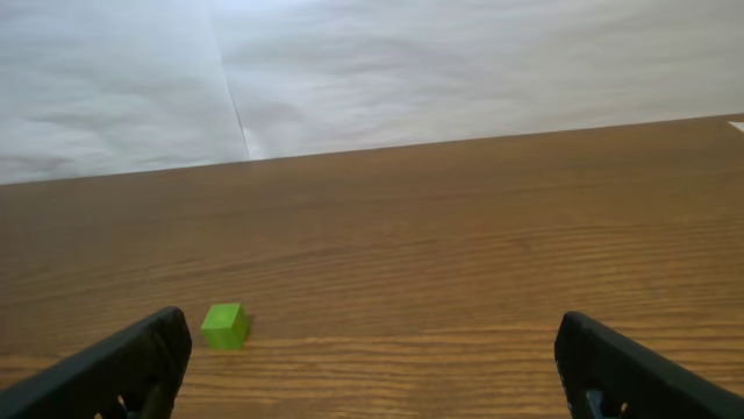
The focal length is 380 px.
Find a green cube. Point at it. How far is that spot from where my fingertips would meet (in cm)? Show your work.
Where the fingertips would meet: at (371, 330), depth ≈ 9.9 cm
Green cube: at (226, 326), depth ≈ 31.2 cm
Ahead = object depth - fingertip depth = 31.2 - 9.9 = 21.3 cm
Right of the fingertips ≈ -11.9 cm
Down from the fingertips ≈ 6.2 cm
Straight-line distance = sqrt(ahead^2 + right^2 + down^2) = sqrt(21.3^2 + (-11.9)^2 + 6.2^2) = 25.2 cm
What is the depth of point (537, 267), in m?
0.360
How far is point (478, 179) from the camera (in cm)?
51.7
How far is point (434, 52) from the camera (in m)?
0.562
